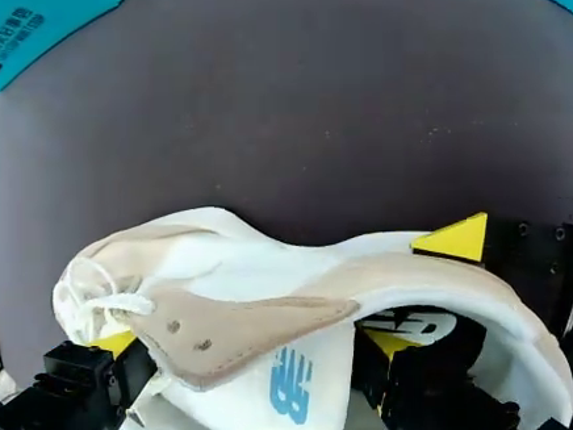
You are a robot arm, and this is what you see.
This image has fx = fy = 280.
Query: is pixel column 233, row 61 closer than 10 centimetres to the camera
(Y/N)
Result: N.
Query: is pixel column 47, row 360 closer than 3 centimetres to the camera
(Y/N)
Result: N.
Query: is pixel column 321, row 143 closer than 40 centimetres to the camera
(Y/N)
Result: Y.
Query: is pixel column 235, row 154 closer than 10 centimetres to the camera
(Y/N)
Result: N.
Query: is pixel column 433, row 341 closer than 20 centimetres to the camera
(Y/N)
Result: Y.
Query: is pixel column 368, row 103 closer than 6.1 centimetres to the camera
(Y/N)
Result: N.
